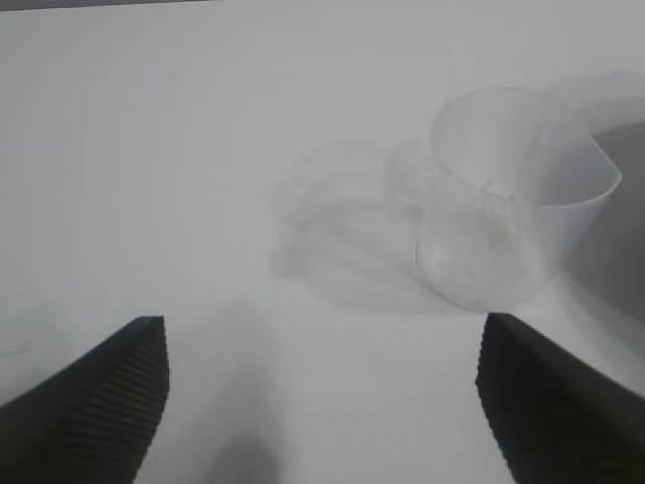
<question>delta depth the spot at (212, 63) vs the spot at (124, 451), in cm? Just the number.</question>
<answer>29.3</answer>
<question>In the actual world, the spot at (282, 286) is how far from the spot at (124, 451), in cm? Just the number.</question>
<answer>15.8</answer>
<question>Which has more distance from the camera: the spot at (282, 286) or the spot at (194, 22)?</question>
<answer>spot at (194, 22)</answer>
